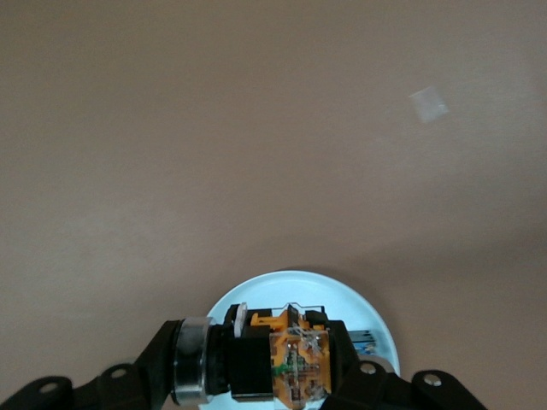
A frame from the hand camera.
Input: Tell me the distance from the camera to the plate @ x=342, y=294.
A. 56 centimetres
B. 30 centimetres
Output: B
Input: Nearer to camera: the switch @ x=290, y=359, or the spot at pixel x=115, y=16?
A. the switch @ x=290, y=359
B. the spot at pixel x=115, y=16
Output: A
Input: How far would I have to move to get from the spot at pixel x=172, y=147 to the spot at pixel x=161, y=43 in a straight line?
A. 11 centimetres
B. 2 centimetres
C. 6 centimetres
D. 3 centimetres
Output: A
